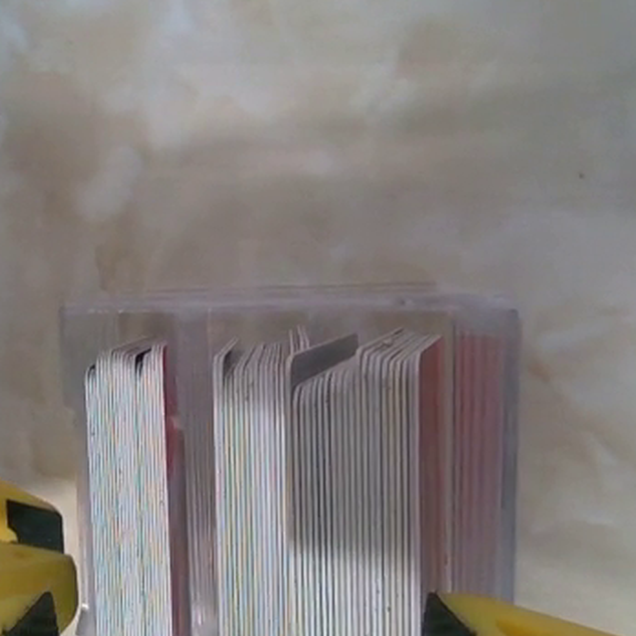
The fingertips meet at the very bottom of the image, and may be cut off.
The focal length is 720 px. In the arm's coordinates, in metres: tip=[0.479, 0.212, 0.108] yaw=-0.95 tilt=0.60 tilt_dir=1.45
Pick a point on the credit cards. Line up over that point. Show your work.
Credit cards: at (335, 530)
Spot straight below the gripper: (306, 571)
Gap right in the picture ≈ 0.004 m
Gap up in the picture ≈ 0.008 m
Picture right, in the arm's axes = (cos(yaw), sin(yaw)) = (cos(-0.95), sin(-0.95)) = (0.582, -0.813)
Picture up, in the arm's axes = (-sin(yaw), cos(yaw)) = (0.813, 0.582)
Move = gap right × picture right + gap up × picture up = 0.004 × (0.582, -0.813) + 0.008 × (0.813, 0.582) = (0.009, 0.001) m
New position = tip + move = (0.479, 0.212) + (0.009, 0.001) = (0.488, 0.213) m
Distance to move = √(0.009² + 0.001²) = 0.009 m
Lined up already (within 0.02 m)? 0.009 < 0.02, so yes
